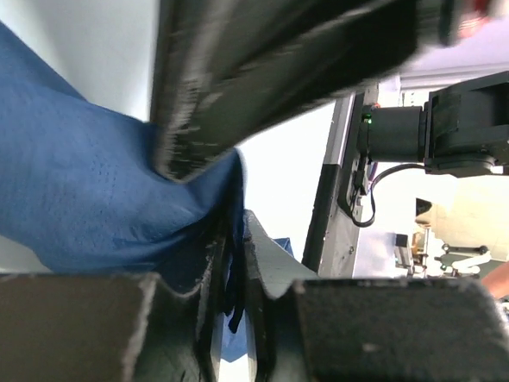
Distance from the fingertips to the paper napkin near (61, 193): 0.078 m.
